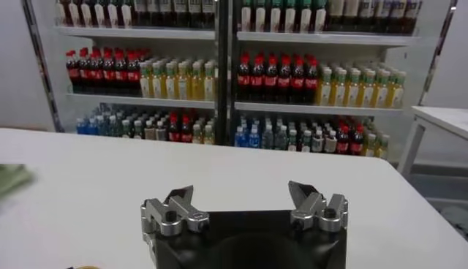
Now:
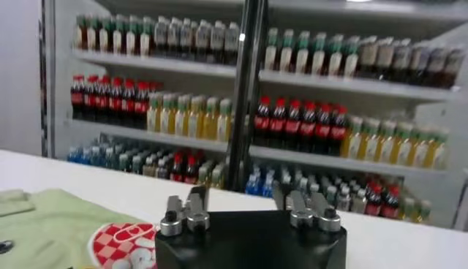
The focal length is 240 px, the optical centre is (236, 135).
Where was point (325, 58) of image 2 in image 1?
[297, 13]
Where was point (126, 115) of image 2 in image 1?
[122, 84]
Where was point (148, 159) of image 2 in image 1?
[147, 122]
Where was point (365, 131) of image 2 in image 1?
[335, 80]
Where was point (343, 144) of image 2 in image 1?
[316, 93]
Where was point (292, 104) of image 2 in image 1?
[270, 59]
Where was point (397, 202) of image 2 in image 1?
[362, 138]
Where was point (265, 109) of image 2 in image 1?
[245, 67]
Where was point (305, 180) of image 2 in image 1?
[285, 126]
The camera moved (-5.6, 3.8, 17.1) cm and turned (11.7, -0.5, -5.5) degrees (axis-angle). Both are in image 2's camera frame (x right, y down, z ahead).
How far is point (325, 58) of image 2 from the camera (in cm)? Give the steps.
Same point in image 1: (297, 13)
Lens distortion: small
Corrected for the turn = (297, 13) rotated by (-11.7, 0.5, 5.5) degrees = (303, 75)
Disparity in x = 303 - 325 = -22 px
Pixels from centre = 303 - 236 = 67 px
Depth = (focal length * move right - pixels from centre * move ahead) / disparity = (240 * (-5.6) - 67 * 17.1) / (-22) = (-1344 - 1145.7) / (-22) = -2489.7 / (-22) = 113.2 cm
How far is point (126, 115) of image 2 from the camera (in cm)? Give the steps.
Same point in image 1: (122, 84)
Lens distortion: small
Corrected for the turn = (122, 84) rotated by (-11.7, 0.5, 5.5) degrees = (130, 124)
Disparity in y = 124 - 115 = 9 px, too small to triangulate
Depth by eye ≈ 124.1 cm
